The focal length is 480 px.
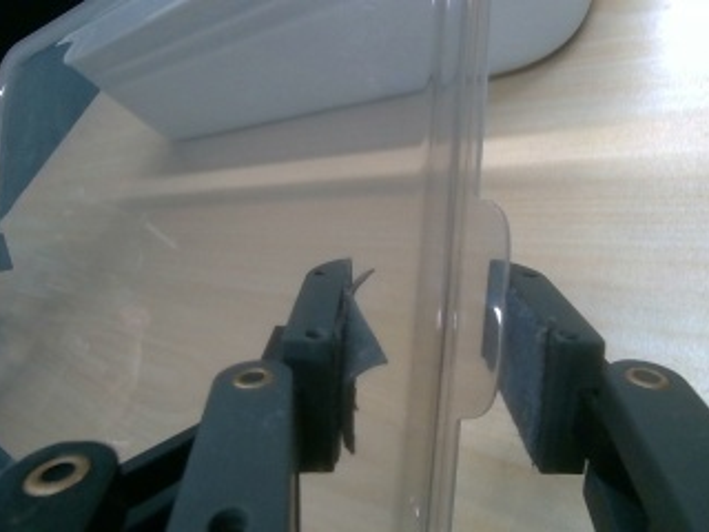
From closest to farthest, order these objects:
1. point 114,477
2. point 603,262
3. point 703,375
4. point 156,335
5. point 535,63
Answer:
point 114,477 → point 703,375 → point 603,262 → point 535,63 → point 156,335

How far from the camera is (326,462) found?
76 millimetres

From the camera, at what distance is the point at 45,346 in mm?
287

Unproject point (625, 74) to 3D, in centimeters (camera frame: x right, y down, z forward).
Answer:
(10.0, -7.0, 17.1)

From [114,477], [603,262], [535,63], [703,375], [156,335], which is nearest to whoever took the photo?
[114,477]

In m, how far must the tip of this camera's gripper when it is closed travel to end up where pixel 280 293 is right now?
0.11

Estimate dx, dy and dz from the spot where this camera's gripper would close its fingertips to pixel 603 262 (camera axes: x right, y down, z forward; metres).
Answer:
(0.061, -0.010, 0.030)

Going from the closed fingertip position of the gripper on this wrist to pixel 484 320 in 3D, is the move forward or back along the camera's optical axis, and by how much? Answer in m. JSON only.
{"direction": "back", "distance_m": 0.020}

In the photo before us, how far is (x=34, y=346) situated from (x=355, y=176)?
22.5 cm

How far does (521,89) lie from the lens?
19.4 cm

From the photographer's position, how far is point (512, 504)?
0.403 ft

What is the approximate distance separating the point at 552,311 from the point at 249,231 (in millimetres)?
176

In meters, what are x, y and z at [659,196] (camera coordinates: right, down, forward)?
(0.093, -0.021, 0.142)

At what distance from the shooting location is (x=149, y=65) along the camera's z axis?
0.25 m

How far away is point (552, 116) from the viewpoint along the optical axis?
0.18 meters

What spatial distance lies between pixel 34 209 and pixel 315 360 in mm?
291

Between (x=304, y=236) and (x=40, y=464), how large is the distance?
0.16 metres

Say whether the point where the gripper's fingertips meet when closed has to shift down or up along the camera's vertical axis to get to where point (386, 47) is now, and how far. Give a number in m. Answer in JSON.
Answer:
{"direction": "up", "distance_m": 0.095}

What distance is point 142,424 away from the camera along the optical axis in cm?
22.7

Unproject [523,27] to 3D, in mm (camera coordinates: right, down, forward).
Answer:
(64, -90, 177)

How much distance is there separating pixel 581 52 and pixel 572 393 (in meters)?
0.17

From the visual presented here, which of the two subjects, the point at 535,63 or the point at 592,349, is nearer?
the point at 592,349

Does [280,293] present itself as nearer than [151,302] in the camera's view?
Yes

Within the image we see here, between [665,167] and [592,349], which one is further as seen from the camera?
[665,167]

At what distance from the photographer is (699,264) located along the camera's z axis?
0.417 ft

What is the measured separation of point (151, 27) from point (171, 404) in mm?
175

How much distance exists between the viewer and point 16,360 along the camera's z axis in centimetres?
29.4
